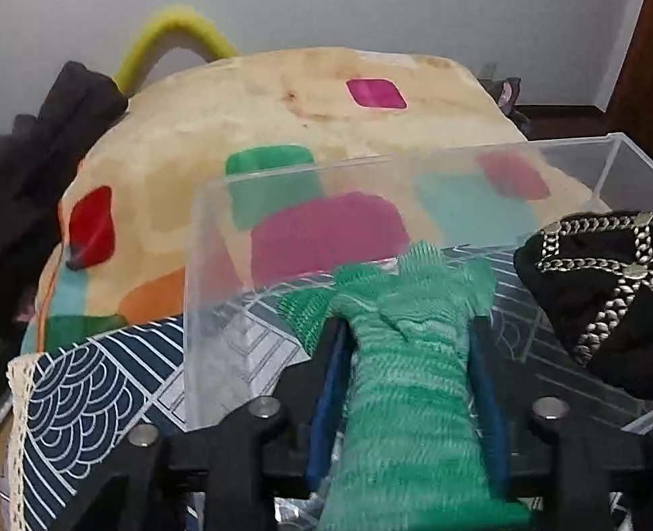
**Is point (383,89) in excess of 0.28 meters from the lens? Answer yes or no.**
yes

